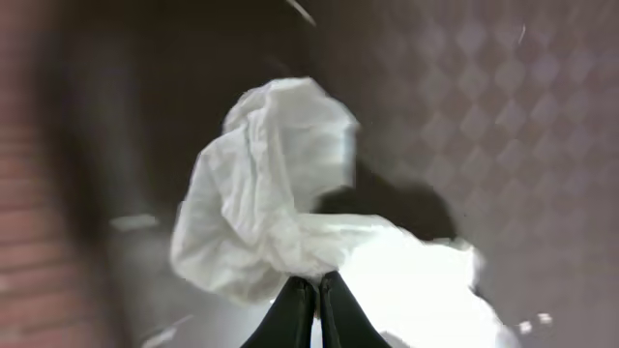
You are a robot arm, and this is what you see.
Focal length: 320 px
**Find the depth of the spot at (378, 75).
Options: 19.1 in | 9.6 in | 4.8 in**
4.8 in

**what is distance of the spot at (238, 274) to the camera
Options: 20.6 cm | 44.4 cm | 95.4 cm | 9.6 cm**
9.6 cm

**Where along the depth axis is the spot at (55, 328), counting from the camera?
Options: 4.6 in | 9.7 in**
4.6 in

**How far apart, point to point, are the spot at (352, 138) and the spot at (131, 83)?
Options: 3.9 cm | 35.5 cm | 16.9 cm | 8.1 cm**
8.1 cm

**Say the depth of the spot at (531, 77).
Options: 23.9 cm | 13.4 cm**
13.4 cm

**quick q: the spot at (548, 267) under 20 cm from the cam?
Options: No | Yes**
Yes

